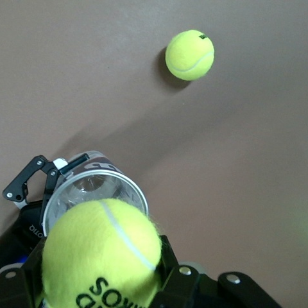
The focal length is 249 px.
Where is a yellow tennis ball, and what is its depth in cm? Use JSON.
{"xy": [101, 256], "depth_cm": 11.3}
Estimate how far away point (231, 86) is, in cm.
41.5
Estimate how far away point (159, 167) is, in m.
0.409
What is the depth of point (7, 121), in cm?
35.1
